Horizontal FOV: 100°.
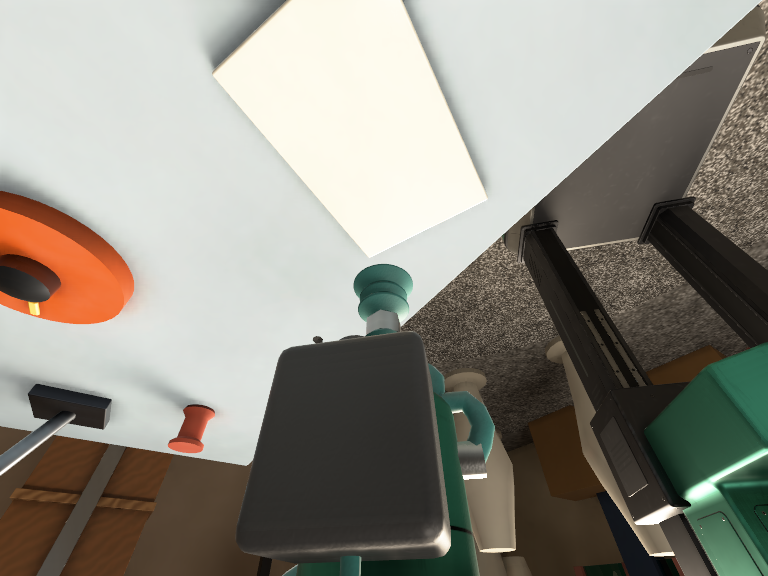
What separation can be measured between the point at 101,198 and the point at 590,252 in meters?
1.515

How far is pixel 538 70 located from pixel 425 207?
0.117m

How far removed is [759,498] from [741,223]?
136.5 centimetres

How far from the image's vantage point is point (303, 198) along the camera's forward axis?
275 mm

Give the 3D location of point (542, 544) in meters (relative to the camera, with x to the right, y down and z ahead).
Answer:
(1.222, 1.978, 2.492)

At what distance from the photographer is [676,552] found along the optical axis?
1.598 feet

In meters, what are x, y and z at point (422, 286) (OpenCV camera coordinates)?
(0.042, -0.002, 0.351)

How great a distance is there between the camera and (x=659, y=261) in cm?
136.5

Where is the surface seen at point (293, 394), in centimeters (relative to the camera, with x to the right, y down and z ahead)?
(-1.7, 2.0, 6.2)

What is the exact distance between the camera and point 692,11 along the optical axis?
190 millimetres

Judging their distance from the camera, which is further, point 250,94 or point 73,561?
point 73,561

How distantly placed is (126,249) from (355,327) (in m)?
0.247

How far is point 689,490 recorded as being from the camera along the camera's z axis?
1.371 ft

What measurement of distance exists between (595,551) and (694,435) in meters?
2.648

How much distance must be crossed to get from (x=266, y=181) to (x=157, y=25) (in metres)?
0.107

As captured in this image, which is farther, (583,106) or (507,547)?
(507,547)

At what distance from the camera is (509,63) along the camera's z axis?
20.8 centimetres

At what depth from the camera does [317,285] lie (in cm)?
34.9

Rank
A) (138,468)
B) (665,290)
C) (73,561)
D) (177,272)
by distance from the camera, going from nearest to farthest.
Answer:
(177,272) < (73,561) < (138,468) < (665,290)

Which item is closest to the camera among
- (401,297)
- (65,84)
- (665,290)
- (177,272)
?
(401,297)

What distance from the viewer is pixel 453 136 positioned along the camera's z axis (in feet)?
0.760

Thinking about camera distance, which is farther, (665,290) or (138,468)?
(665,290)

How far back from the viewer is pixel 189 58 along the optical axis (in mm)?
204
